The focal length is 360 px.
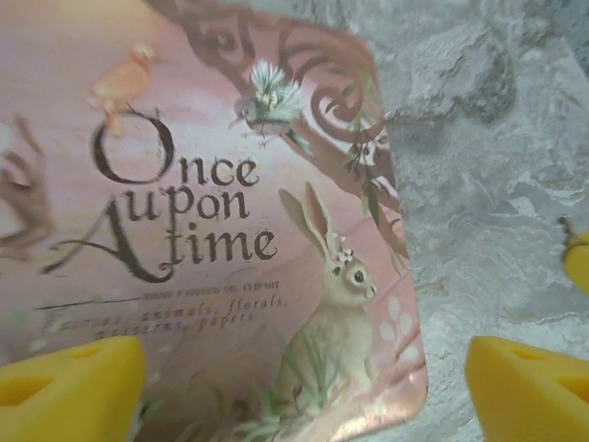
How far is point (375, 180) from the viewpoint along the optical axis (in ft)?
0.529

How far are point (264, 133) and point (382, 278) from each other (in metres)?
0.077

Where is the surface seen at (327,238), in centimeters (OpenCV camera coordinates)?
(1.1, 0.7, 14.5)

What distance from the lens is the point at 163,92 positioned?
132 mm

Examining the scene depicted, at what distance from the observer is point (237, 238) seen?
0.130 metres

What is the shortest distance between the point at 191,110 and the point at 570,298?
14.46 inches

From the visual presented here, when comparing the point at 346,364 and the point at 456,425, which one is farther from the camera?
the point at 456,425

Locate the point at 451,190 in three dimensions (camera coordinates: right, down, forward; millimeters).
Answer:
(127, -26, 301)

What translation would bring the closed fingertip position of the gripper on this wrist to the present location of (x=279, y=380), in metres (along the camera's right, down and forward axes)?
(-0.008, 0.020, 0.031)

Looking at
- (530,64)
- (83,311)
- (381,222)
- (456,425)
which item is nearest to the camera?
(83,311)

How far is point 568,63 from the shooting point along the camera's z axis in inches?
17.03

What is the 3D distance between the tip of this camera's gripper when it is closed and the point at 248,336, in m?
0.036

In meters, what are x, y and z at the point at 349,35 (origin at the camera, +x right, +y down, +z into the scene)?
(0.025, -0.091, 0.176)

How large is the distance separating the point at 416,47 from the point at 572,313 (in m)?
0.281

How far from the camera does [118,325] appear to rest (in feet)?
0.358

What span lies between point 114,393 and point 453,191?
28.6 cm

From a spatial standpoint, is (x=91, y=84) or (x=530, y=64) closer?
(x=91, y=84)

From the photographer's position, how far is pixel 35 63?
0.117 m

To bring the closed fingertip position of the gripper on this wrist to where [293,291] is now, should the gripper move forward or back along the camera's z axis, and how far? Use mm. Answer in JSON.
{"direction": "forward", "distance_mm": 41}

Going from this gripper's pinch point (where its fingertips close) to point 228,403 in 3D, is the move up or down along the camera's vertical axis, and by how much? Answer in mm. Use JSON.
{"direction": "down", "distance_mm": 24}

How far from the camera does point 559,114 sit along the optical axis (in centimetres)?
39.6

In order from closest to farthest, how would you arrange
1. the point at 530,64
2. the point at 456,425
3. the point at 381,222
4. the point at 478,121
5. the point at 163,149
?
the point at 163,149 → the point at 381,222 → the point at 456,425 → the point at 478,121 → the point at 530,64

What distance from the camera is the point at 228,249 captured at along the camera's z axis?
0.420 feet

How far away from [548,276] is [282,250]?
30.3 cm

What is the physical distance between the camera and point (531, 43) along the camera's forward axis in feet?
1.341

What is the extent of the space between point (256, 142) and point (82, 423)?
0.342 feet

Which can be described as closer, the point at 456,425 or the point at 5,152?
the point at 5,152
